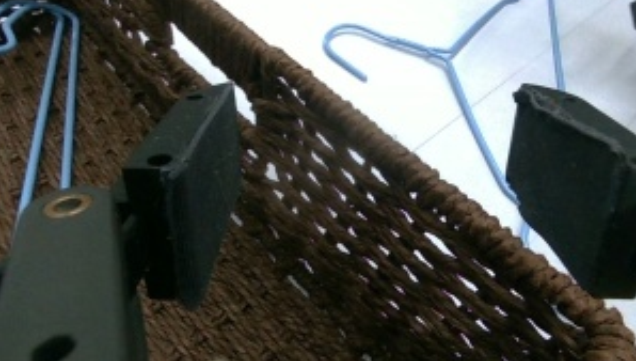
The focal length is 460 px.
(1) Next: the point at x=272, y=263 or the point at x=353, y=116, which is closer to the camera?
Solution: point at x=353, y=116
(2) Which is the more distant of the point at x=391, y=231 and the point at x=216, y=146?
Solution: point at x=391, y=231
(3) Has the brown woven basket near x=406, y=223 got more than 10 in of space between it and the camera? (Y/N)
Solution: N
(4) How far away does the point at x=62, y=357 sit from the point where this was shot? (in inches)
Solution: 2.1
(5) In this picture, how far from the camera is the point at x=274, y=110? (in inches)
Solution: 7.3
(6) Estimate how far from the lens the point at x=186, y=20 is. (in inches)
Solution: 8.1
(7) I'd like to know the distance between the point at x=272, y=263 and the brown woven basket near x=406, y=223. (in inches)
Solution: 4.2
